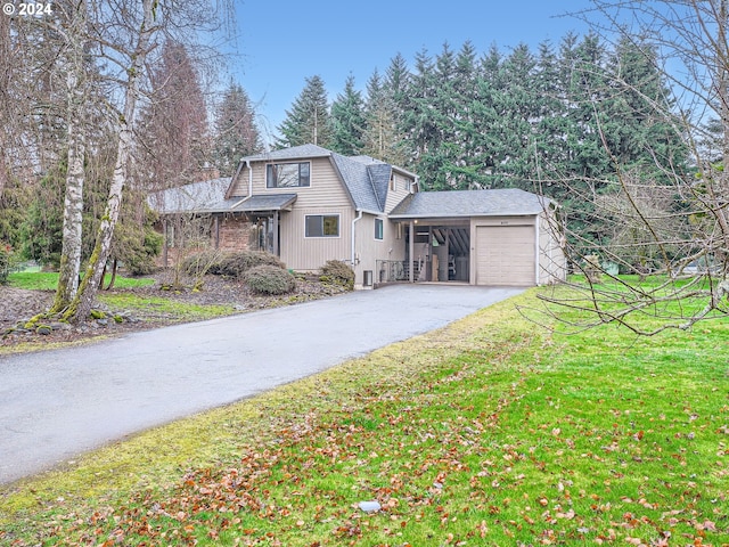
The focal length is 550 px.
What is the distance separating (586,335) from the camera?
10.1 meters

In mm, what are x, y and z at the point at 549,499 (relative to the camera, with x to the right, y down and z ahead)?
(1239, 1513, 3650)

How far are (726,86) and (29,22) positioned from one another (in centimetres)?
737

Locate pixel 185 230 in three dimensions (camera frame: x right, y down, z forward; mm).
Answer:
(-5535, -1318, 16828)

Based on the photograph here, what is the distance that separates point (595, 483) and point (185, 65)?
32.2 ft

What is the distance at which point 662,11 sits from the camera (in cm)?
314

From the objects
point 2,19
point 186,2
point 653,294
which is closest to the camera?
point 653,294

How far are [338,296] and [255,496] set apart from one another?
576 inches

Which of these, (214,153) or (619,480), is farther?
(214,153)

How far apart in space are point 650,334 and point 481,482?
1671mm

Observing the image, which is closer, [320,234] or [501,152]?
[320,234]

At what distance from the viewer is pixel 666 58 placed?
3096 mm

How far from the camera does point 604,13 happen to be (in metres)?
3.22

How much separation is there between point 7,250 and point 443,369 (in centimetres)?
1627

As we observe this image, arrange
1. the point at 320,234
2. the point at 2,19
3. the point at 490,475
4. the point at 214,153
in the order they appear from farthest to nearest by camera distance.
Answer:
the point at 320,234 > the point at 214,153 > the point at 2,19 > the point at 490,475

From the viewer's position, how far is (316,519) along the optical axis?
3.48m

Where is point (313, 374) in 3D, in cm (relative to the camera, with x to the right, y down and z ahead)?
(-68, 135, 729)

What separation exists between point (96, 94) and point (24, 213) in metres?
12.0

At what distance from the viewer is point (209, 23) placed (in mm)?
10234

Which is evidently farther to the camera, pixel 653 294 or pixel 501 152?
pixel 501 152

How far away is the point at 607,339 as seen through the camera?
31.3 ft

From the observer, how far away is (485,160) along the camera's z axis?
127 ft

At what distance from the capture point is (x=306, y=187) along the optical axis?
22875 millimetres
